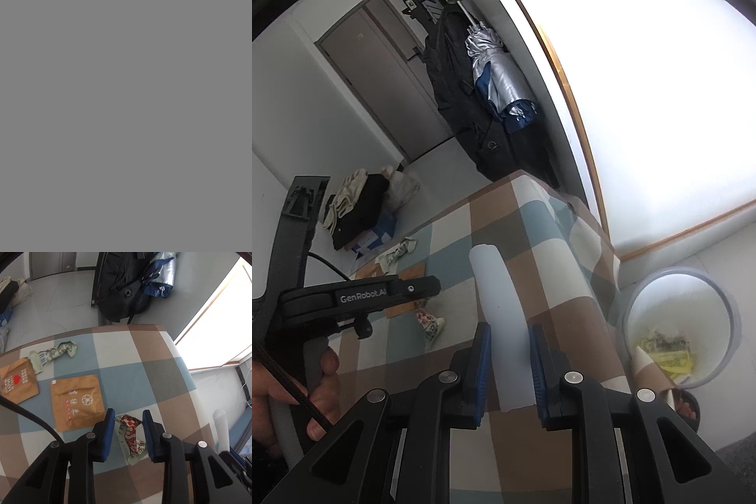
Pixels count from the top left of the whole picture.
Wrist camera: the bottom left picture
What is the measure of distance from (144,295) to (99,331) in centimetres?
24.1

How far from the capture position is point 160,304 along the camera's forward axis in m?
0.32

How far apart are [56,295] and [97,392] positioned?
1.36 meters

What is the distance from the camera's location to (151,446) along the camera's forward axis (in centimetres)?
7.2

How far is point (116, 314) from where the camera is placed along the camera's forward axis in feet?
1.25

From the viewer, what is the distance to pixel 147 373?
17.1 centimetres

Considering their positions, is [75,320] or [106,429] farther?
[75,320]

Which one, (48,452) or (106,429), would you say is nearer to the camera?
(48,452)

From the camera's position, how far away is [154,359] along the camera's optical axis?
185 millimetres

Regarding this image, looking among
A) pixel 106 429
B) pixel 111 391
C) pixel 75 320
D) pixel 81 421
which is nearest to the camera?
pixel 106 429

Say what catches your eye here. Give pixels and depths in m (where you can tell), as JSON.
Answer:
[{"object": "twisted green-and-white wrapper", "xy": [54, 354], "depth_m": 0.136}, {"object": "crumpled red-and-white wrapper", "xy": [131, 436], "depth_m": 0.117}, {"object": "checked table", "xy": [127, 372], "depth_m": 0.164}, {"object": "red heart", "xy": [17, 378]}, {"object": "large brown packet", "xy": [76, 402], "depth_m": 0.130}]

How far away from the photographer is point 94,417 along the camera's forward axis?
0.13m

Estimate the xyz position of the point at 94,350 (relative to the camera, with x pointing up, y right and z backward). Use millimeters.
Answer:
(40, -45, -166)

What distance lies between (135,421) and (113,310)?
1.227ft

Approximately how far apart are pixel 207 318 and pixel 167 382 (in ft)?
0.76

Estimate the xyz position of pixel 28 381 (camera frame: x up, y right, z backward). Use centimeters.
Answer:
(-0.3, -12.7, -11.8)

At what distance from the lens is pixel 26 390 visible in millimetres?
113

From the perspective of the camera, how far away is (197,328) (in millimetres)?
270
